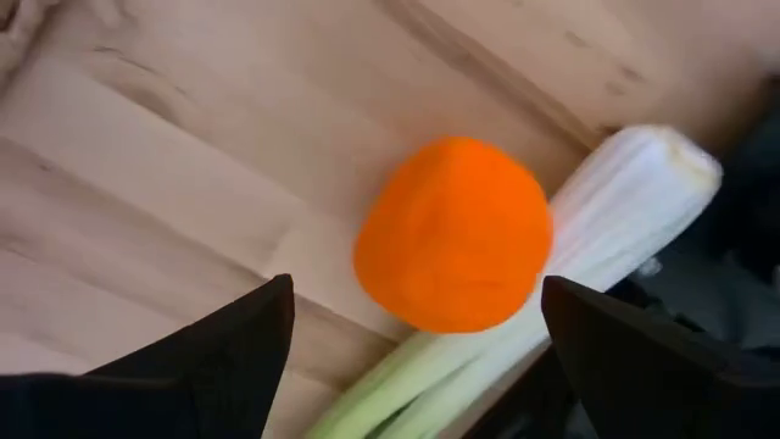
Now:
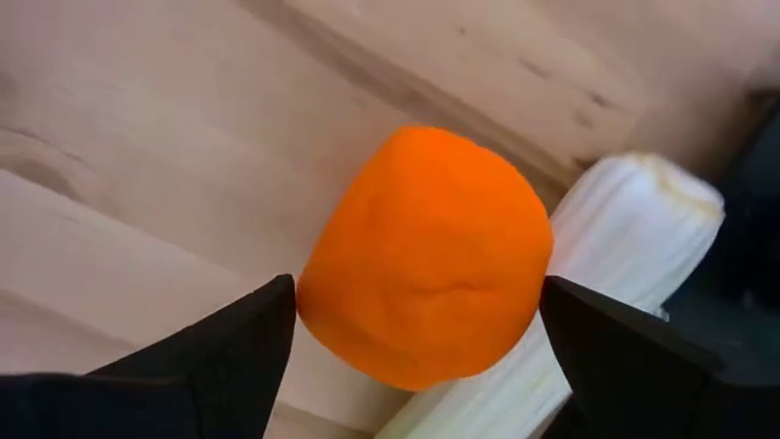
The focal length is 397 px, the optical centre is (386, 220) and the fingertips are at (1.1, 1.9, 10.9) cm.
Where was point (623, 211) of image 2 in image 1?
[633, 176]
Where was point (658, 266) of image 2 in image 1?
[655, 224]
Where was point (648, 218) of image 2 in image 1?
[654, 183]
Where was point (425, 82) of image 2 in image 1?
[478, 44]
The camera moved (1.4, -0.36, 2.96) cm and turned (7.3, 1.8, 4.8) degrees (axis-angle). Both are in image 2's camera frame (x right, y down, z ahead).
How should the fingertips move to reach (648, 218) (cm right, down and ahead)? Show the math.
Same point in image 1: (654, 183)
Lens distortion: small
Without the rotation = (654, 183) rotated by (-7.3, -1.8, -4.8) degrees = (633, 213)
Shift in x = 633 - 648 = -15 px
Pixels from centre = 633 - 386 = 247 px
Depth = (focal length * move right - pixels from centre * move ahead) / shift = (397 * 1.4 - 247 * 2.96) / (-15) = (555.8 - 731.12) / (-15) = -175.32 / (-15) = 11.7 cm
Right of the camera = (x - centre x) * depth / focal length = (648 - 386) * 11.7 / 397 = 7.7 cm
Down from the camera = (y - centre y) * depth / focal length = (218 - 220) * 11.7 / 397 = -0.1 cm
From the fingertips = (right, down, depth) - fingertips = (7.7, -0.1, 11.7) - (1.1, 1.9, 10.9) = (6.6, -2.0, 0.8) cm
Between the fingers? no
